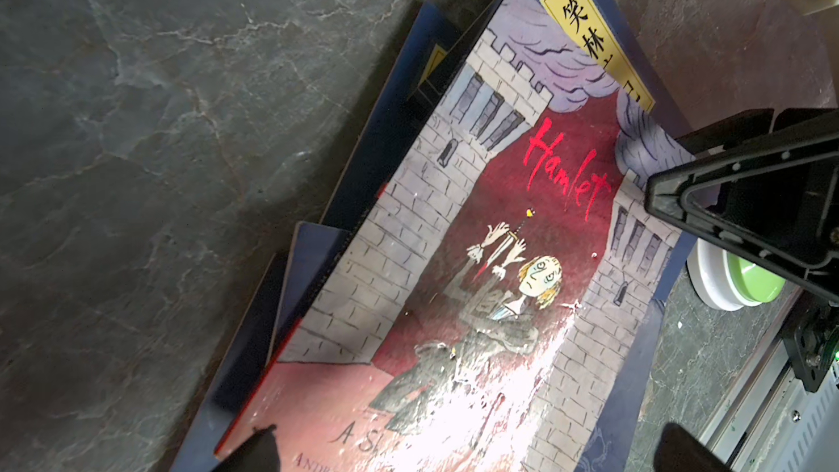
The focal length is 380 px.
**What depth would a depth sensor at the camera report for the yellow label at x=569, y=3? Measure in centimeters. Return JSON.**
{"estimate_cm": 20}

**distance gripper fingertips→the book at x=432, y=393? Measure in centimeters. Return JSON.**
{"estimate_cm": 6}

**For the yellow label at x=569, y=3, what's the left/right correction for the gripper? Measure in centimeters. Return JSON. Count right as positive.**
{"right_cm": 5}

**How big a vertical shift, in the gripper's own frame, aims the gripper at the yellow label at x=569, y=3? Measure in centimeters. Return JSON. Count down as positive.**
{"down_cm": -10}

